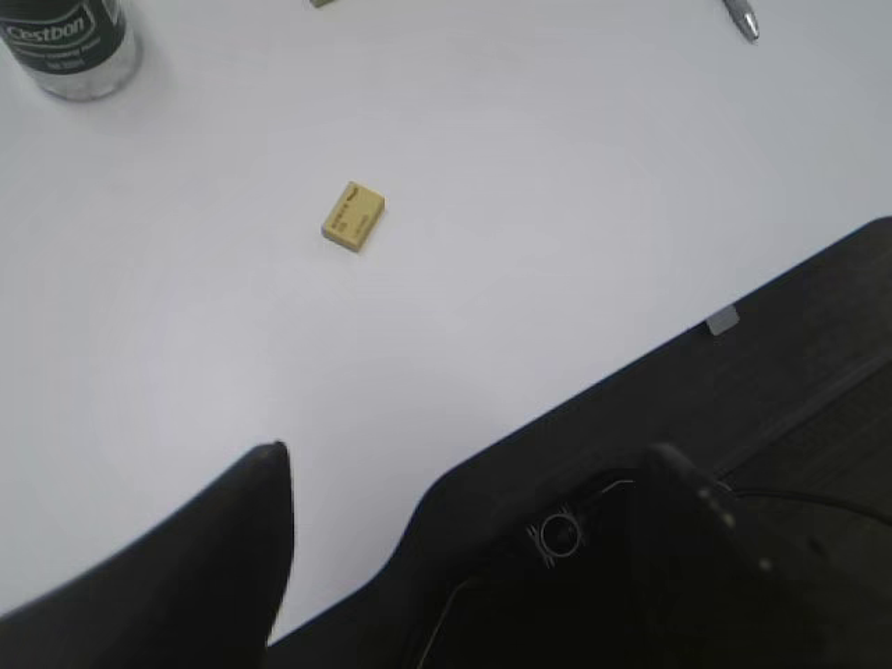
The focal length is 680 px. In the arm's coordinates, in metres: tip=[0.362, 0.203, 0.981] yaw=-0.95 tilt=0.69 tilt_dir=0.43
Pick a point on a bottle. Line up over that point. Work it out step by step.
Bottle: at (75, 45)
Where the gripper would land: (384, 521)
Gap right in the image ≈ -0.154 m
Gap up in the image ≈ 0.211 m
Image right, in the arm's axes = (cos(yaw), sin(yaw)) = (cos(-0.95), sin(-0.95)) = (0.582, -0.813)
Image up, in the arm's axes = (-sin(yaw), cos(yaw)) = (0.813, 0.582)
Move = gap right · image right + gap up · image up = -0.154 · (0.582, -0.813) + 0.211 · (0.813, 0.582) = (0.082, 0.248) m
New position = tip + move = (0.362, 0.203) + (0.082, 0.248) = (0.444, 0.451) m
Distance to move = √(0.082² + 0.248²) = 0.261 m
Already lined up (within 0.02 m)? 0.261 ≥ 0.02, so no
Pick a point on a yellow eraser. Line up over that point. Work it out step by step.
Yellow eraser: at (349, 226)
Where the gripper would land: (384, 521)
Gap right in the image ≈ -0.023 m
Gap up in the image ≈ 0.133 m
Image right, in the arm's axes = (cos(yaw), sin(yaw)) = (cos(-0.95), sin(-0.95)) = (0.582, -0.813)
Image up, in the arm's axes = (-sin(yaw), cos(yaw)) = (0.813, 0.582)
Move = gap right · image right + gap up · image up = -0.023 · (0.582, -0.813) + 0.133 · (0.813, 0.582) = (0.095, 0.096) m
New position = tip + move = (0.362, 0.203) + (0.095, 0.096) = (0.457, 0.299) m
Distance to move = √(0.095² + 0.096²) = 0.135 m
Already lined up (within 0.02 m)? 0.135 ≥ 0.02, so no
